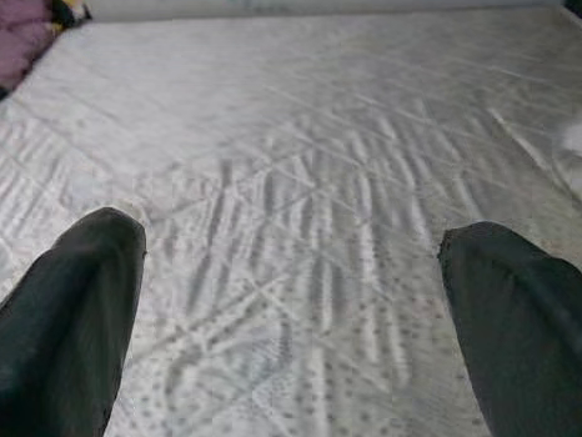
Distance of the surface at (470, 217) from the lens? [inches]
Estimated at 27.4 in.
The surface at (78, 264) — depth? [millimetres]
Its depth is about 71 mm.
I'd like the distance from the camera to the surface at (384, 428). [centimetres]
That's 46.6 cm.
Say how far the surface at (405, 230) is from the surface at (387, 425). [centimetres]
The distance is about 27.6 cm.
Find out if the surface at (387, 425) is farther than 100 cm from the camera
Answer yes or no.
No
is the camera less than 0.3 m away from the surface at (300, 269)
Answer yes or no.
No
